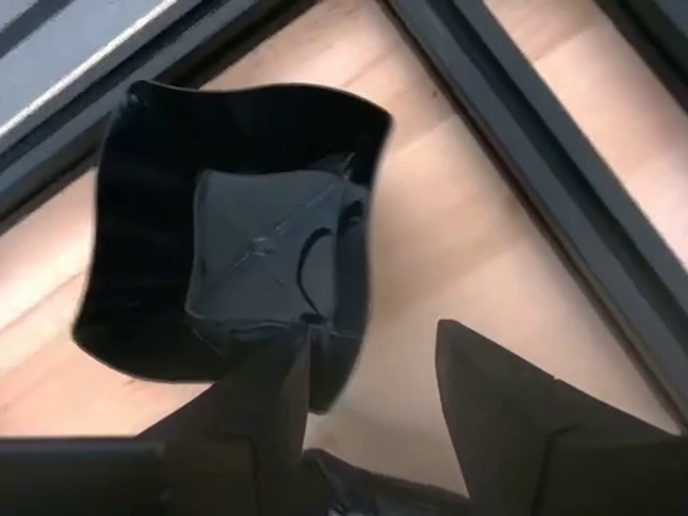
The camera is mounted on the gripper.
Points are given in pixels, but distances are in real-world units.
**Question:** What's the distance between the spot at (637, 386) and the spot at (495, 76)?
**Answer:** 0.101 m

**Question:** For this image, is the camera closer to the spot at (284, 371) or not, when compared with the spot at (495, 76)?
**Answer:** Yes

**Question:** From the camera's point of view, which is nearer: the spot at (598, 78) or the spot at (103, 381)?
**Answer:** The spot at (598, 78)

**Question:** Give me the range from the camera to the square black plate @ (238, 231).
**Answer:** 0.162 m

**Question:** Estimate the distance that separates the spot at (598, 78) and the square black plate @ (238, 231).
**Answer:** 0.126 m

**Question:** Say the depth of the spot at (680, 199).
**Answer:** 0.139 m

